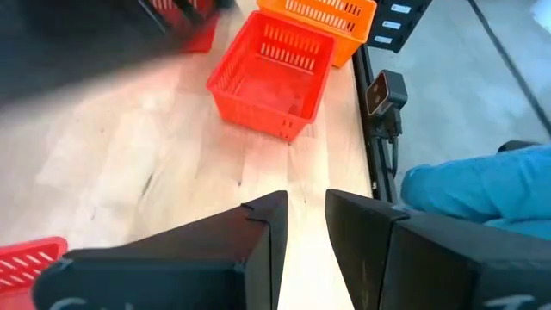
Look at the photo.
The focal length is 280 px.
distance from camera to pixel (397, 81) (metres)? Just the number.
0.357
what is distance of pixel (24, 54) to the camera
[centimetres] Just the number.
33.9
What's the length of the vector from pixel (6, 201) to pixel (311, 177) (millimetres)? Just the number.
286
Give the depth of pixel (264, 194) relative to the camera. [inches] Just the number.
11.8
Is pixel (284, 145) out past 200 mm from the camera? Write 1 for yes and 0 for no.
1
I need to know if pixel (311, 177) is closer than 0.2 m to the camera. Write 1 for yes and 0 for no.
0
